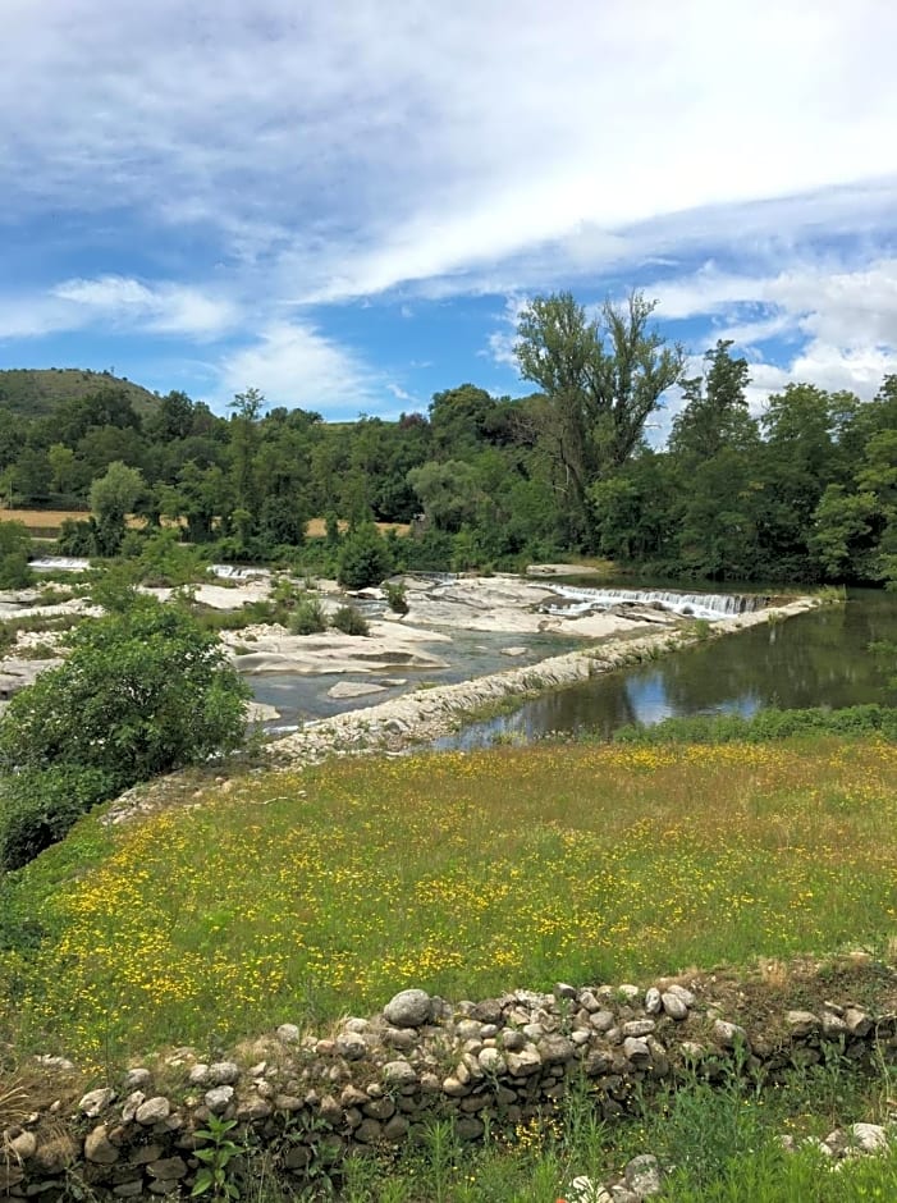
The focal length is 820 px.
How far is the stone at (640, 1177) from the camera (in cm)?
582.0
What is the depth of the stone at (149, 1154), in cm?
611.3
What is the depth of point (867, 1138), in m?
6.00
